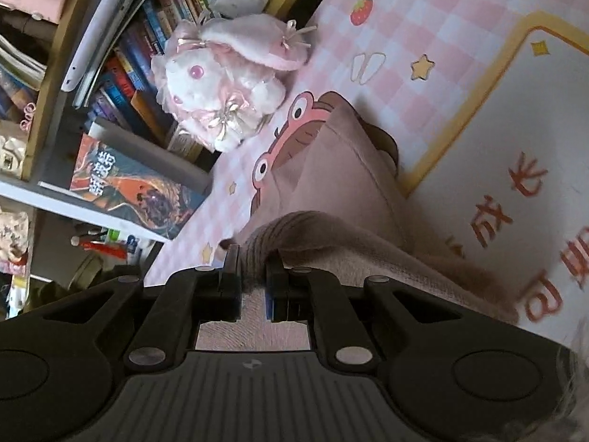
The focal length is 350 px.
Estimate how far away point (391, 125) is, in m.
0.283
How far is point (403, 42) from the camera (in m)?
0.294
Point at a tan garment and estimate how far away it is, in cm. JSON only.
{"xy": [320, 193], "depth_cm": 30.1}
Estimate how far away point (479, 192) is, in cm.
19.4
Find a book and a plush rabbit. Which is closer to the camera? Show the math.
Book: at (152, 195), depth ≈ 60.6 cm
Plush rabbit: at (215, 73), depth ≈ 43.5 cm
Depths: 43.5 < 60.6
Closer to the camera: plush rabbit
